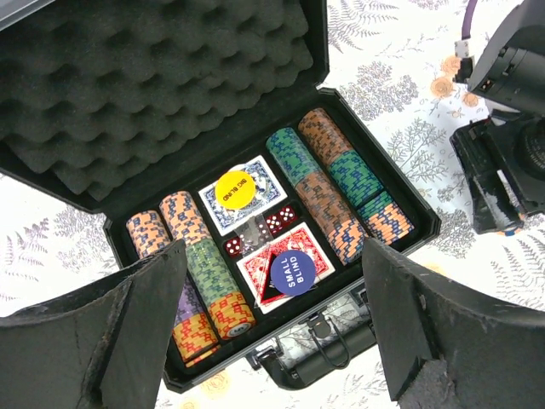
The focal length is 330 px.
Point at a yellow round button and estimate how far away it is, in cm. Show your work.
Location: (235, 187)
Endpoints: (215, 190), (255, 190)
Apparent size = 255 - 215 = 40 px
Physical size: about 4.6 cm
Distance from the camera = focal length * physical size / apparent size = 330 * 4.6 / 40 = 37.9 cm
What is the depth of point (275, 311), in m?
0.354
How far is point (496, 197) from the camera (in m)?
0.299
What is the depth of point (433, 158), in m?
0.408
